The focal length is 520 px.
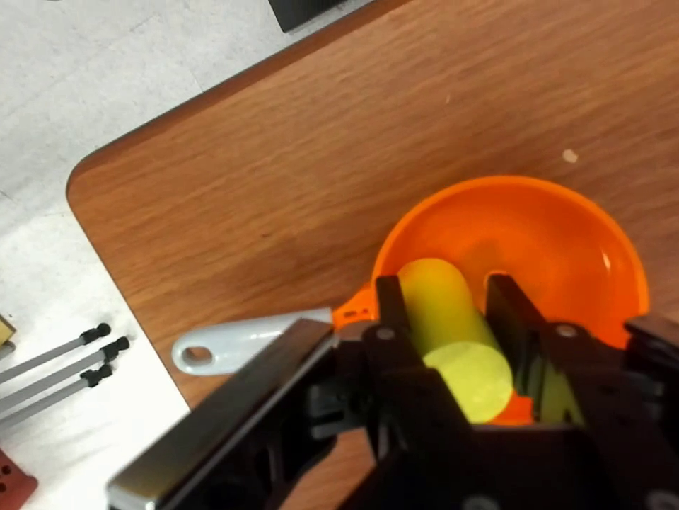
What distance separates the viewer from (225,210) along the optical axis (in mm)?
223

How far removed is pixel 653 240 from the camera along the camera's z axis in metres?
0.20

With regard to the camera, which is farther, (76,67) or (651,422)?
(76,67)

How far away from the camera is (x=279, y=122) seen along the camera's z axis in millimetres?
208

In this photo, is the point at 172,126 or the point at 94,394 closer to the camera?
the point at 172,126

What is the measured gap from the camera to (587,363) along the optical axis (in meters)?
0.11

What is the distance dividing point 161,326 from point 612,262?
192 millimetres

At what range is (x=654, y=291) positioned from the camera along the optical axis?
0.670ft

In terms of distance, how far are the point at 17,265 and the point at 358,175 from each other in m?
1.18

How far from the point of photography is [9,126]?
1.07m

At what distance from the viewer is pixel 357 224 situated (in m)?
0.22

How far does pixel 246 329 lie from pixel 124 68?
96.2 cm

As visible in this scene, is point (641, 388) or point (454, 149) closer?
point (641, 388)

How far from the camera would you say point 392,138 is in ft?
0.67

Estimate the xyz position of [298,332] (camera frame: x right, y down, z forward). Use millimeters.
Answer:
(-10, 19, 125)

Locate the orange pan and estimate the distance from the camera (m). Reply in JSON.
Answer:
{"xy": [535, 262], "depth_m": 0.198}

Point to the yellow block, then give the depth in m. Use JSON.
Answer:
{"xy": [456, 347], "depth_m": 0.138}

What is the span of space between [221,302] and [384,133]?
0.10 meters

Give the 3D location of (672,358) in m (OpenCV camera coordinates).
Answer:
(0.074, 0.023, 0.113)
